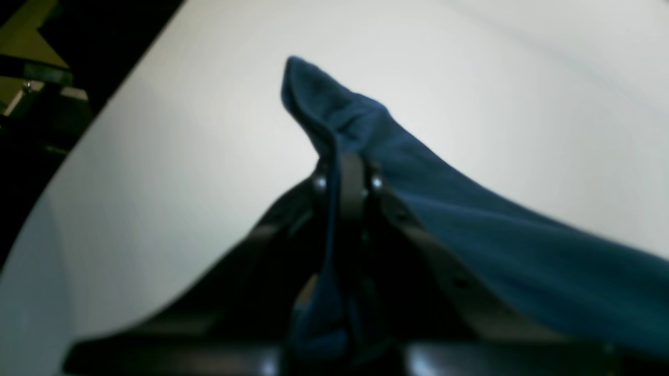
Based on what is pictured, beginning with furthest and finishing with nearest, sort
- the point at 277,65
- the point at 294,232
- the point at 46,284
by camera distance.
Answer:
the point at 277,65 → the point at 46,284 → the point at 294,232

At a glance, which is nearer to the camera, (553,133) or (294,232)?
(294,232)

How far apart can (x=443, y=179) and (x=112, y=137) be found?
27.6cm

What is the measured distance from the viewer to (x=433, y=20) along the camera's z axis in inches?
11.13

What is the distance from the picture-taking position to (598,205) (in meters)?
0.20

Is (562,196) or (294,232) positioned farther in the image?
(562,196)

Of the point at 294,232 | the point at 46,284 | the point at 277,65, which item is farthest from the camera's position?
the point at 277,65

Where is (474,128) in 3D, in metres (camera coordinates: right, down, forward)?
(0.108, -0.051, 0.228)

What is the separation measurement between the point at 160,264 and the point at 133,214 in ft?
0.16

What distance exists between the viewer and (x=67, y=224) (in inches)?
8.32

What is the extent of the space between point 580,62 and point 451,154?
0.16 metres

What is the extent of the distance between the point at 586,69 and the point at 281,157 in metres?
0.28

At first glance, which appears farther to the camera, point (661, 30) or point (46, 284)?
point (661, 30)

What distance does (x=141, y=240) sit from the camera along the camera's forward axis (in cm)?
20.2

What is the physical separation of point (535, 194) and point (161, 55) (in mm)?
362

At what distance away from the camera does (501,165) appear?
21.3cm

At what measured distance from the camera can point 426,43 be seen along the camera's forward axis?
0.884 ft

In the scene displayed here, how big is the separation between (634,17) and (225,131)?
413 mm

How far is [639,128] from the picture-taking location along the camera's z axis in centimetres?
22.6

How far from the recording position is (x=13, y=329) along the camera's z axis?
182 mm

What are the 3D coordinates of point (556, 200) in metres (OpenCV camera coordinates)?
(0.155, 0.007, 0.201)

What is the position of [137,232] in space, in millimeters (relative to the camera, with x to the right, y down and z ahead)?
(-147, 30, 205)

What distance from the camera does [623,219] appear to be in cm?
19.7
